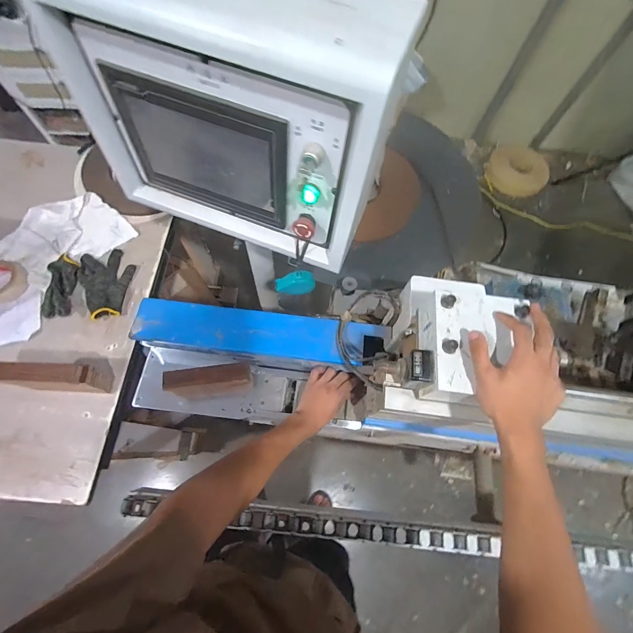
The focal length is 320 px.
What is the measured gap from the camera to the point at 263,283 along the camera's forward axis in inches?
36.46

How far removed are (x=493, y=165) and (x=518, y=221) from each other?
552 millimetres

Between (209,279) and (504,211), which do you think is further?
(504,211)

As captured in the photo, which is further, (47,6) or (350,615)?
(350,615)

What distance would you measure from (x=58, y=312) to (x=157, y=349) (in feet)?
0.930

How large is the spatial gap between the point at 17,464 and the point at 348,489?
124.9cm

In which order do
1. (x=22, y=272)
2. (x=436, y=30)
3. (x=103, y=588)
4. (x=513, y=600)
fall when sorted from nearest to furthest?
(x=103, y=588) < (x=513, y=600) < (x=22, y=272) < (x=436, y=30)

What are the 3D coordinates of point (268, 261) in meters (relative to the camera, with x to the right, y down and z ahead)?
(-0.130, -0.149, 0.859)

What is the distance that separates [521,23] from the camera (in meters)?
1.708

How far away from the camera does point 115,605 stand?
27.1 centimetres

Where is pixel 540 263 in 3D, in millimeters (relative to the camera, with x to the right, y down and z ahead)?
(1452, -341, 2068)

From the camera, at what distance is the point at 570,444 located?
1033 millimetres

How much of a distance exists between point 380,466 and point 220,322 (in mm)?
1209

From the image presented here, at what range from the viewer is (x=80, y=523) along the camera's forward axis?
1.874 metres

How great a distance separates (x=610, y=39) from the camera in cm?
174.2

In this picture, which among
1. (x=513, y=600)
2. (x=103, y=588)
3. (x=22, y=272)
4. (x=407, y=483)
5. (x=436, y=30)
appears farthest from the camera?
(x=436, y=30)

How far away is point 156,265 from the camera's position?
0.903 metres

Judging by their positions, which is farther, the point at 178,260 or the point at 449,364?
the point at 178,260

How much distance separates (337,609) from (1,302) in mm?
1081

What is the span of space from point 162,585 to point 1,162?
4.360ft

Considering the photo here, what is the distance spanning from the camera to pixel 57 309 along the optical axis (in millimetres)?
829

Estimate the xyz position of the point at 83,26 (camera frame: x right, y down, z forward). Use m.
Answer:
(-0.286, -0.356, 0.392)

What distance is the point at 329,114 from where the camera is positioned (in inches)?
14.88
